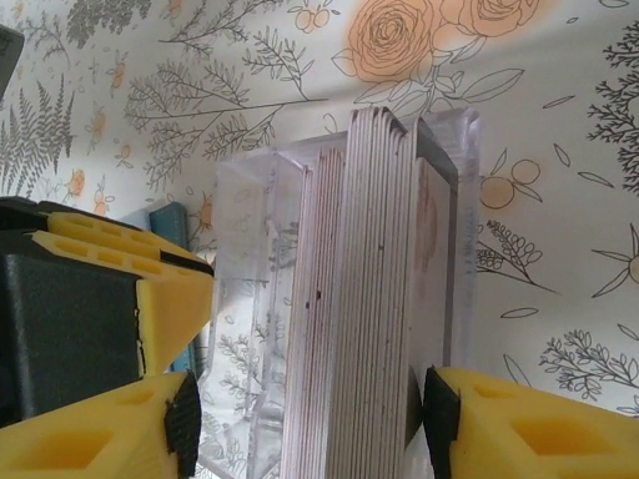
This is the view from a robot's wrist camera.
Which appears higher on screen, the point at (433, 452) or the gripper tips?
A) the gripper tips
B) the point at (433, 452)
A)
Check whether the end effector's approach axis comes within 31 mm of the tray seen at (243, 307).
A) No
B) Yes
A)
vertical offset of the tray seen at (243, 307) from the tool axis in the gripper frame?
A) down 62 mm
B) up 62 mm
A)
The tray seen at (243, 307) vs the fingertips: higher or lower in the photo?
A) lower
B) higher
B)
